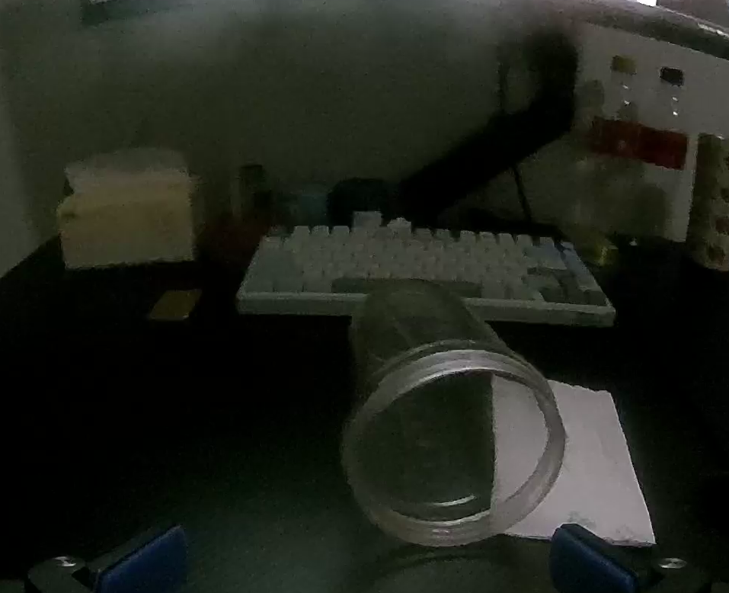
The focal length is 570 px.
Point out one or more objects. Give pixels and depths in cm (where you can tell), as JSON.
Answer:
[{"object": "pale box", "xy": [127, 219], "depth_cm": 52.6}, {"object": "white wipe", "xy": [589, 466], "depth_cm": 28.7}, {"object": "clear glass jar", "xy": [442, 415]}, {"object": "white keyboard", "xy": [420, 268]}]

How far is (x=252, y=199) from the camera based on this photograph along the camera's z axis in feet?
2.085

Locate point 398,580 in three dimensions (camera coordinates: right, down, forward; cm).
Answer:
(1.4, 12.0, 22.2)

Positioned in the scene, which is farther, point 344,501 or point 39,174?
point 39,174

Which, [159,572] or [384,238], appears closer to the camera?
[159,572]

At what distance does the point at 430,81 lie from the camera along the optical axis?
2.128 feet

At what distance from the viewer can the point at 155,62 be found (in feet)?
2.070

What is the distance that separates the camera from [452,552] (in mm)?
236

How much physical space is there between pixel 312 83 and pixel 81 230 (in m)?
0.313

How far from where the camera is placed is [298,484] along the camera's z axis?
27.6 cm

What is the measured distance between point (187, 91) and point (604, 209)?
54.8cm

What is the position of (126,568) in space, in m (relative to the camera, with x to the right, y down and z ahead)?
(-0.051, 0.056, 0.103)

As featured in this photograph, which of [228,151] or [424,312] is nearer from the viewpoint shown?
[424,312]

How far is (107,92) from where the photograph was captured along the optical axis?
642mm

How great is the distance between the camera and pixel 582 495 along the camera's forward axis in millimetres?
267

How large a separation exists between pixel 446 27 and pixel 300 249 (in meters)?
0.339

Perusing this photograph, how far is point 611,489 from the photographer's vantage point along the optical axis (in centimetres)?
27.1

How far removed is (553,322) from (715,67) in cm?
50.4
